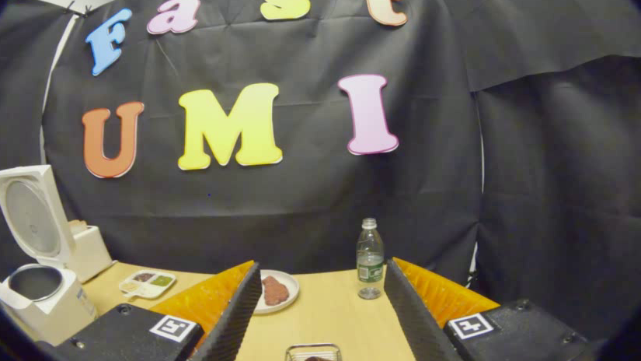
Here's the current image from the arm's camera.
<question>Give the 3D distance separating pixel (399, 190) and the wooden table at (357, 326).</question>
<answer>Roughly 53.1 centimetres.</answer>
<question>For this image, determine the depth of pixel (311, 149).</question>
<answer>It's 77.1 centimetres away.</answer>
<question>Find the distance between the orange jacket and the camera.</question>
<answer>No orange jacket in view, so I can't say.</answer>
<question>What distance separates the small divided dish from the camera?</question>
<answer>Maybe 53.3 centimetres.</answer>
<question>From this vantage point, how far off is pixel (232, 223)?</question>
<answer>It's about 75.4 centimetres away.</answer>
